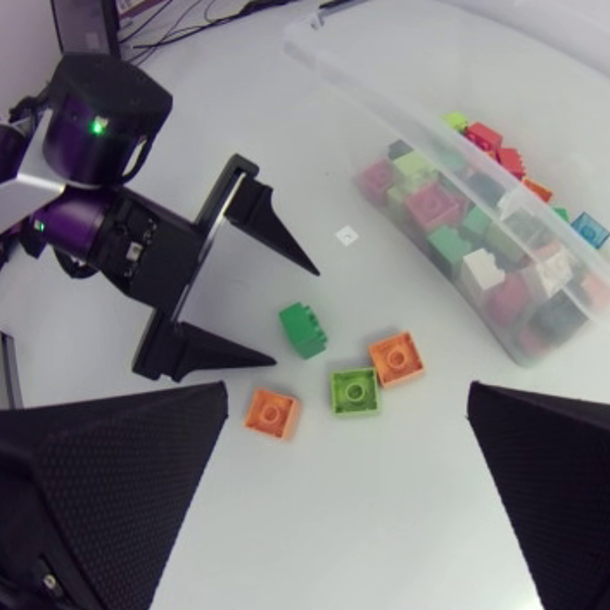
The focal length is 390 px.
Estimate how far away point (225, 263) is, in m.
0.364
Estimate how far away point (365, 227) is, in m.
0.354
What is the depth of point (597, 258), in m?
0.113
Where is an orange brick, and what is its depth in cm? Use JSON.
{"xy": [396, 360], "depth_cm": 28.0}
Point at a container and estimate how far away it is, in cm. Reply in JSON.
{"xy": [465, 71], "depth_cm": 32.1}
